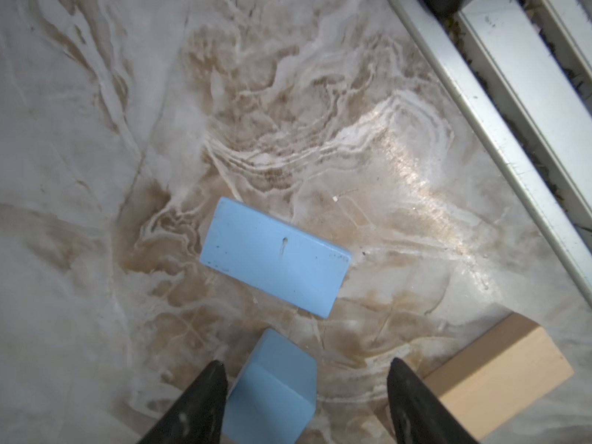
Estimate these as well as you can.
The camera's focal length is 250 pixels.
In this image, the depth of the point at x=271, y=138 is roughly 4.6in.
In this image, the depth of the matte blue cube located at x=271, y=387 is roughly 3.6in.
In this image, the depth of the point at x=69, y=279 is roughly 5.2in.
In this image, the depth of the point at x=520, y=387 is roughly 3.8in.
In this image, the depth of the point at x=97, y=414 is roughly 5.3in.
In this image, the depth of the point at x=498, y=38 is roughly 4.2in.
